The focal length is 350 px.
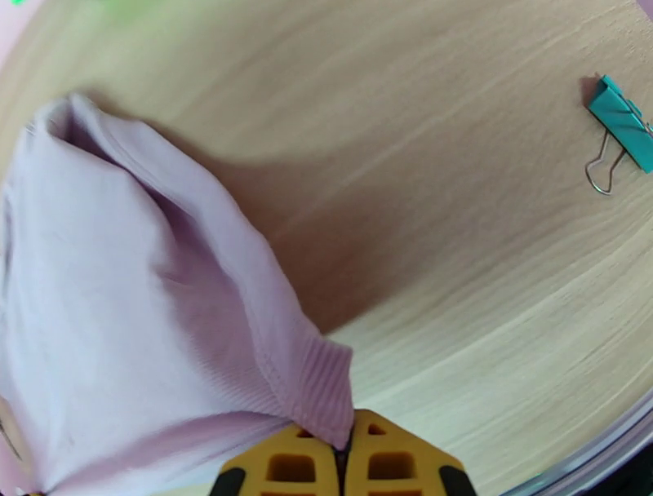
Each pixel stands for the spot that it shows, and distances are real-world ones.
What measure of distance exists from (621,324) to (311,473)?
0.167 metres

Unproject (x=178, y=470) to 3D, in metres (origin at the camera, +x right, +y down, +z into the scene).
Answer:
(-0.109, 0.144, 0.176)

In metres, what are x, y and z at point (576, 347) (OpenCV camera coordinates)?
(0.118, 0.045, 0.135)

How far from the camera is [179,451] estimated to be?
6.89 inches

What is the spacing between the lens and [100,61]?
17.1cm

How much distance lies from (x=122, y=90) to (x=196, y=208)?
114 millimetres

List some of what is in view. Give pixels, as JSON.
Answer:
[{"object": "teal binder clip", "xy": [625, 122]}]

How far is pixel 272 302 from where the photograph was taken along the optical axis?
134 mm

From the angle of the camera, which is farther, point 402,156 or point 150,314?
point 150,314

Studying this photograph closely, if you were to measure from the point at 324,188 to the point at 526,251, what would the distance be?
9.5 centimetres

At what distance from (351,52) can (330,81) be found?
0.019 m

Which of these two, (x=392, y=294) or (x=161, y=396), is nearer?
(x=392, y=294)

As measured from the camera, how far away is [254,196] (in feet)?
0.515

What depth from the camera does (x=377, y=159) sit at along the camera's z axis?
0.145 meters

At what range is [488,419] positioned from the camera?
0.480ft

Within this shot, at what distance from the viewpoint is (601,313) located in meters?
0.131

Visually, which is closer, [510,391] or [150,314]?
[510,391]

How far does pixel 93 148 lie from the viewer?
16.4cm
